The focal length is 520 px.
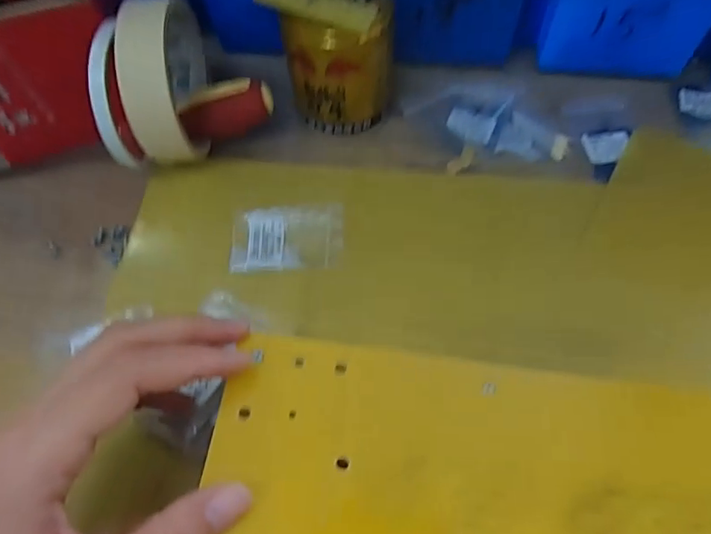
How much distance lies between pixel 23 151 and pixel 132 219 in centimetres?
9.0

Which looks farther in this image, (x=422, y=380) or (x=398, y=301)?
(x=398, y=301)

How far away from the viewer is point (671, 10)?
0.313 m

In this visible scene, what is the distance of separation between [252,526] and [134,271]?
0.547ft

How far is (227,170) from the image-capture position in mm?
329

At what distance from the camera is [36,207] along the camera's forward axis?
32.7cm

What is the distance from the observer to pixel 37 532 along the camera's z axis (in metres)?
0.153

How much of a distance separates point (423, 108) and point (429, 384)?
8.09 inches

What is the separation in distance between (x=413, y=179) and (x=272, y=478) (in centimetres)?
19.6

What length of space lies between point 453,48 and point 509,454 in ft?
0.897

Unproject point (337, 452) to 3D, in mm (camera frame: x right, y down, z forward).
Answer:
(-7, 71, 195)

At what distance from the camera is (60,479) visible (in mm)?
155

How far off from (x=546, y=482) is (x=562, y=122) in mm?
236

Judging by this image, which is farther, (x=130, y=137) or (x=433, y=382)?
(x=130, y=137)

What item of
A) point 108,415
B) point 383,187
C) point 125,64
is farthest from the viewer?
point 383,187

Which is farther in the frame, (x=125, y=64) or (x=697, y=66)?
(x=697, y=66)

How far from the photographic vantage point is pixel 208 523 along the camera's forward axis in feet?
0.560

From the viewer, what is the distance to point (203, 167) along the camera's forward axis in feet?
1.083

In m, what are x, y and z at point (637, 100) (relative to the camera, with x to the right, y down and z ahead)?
(0.184, -0.108, 0.342)

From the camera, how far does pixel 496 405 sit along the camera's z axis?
203mm

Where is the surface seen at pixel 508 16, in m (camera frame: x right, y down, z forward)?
(0.096, -0.158, 0.330)

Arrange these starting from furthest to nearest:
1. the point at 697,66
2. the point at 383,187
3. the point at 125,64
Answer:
the point at 697,66, the point at 383,187, the point at 125,64

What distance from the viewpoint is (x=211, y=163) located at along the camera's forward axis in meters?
0.333
